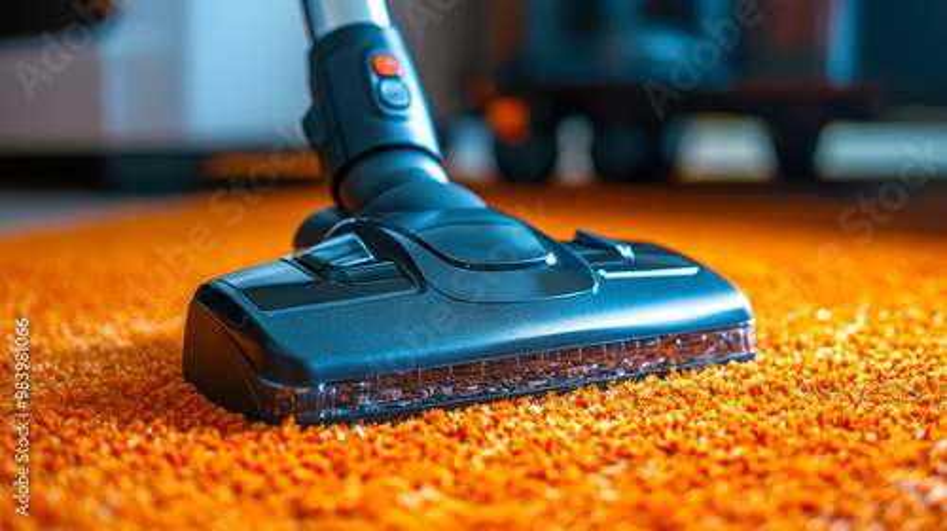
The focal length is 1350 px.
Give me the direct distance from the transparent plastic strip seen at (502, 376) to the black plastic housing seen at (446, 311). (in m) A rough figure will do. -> Approximately 0.04 m
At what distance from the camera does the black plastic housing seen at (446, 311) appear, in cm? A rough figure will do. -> Approximately 61 cm
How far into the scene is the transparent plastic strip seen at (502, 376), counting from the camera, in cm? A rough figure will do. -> Approximately 61 cm
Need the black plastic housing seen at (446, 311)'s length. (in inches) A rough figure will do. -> Approximately 10 in
